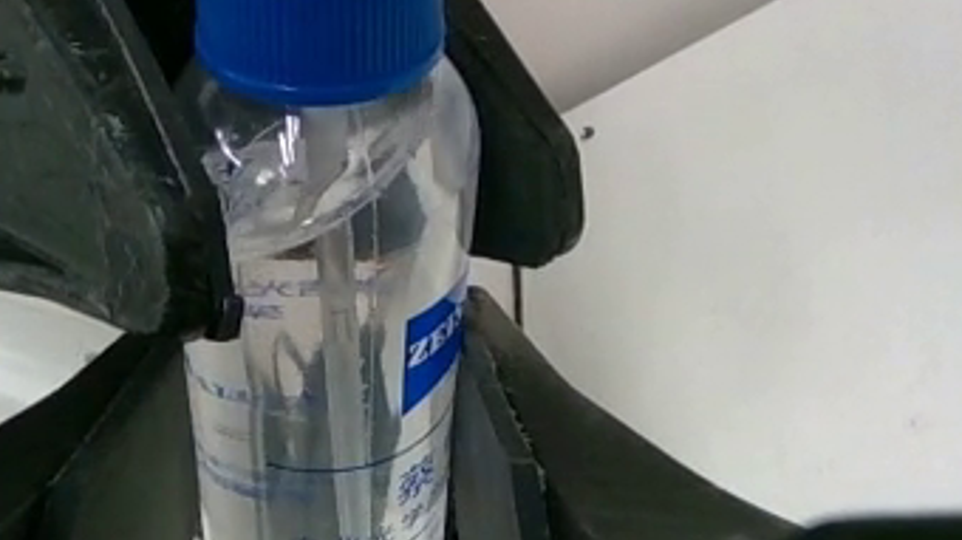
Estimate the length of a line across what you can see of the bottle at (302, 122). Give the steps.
True size ≈ 2.7 cm
Edge pixels: (199, 122), (476, 122)
Apparent size = 476 − 199 = 277 px
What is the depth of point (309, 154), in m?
0.099
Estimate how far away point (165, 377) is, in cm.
11.2
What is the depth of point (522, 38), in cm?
66.4
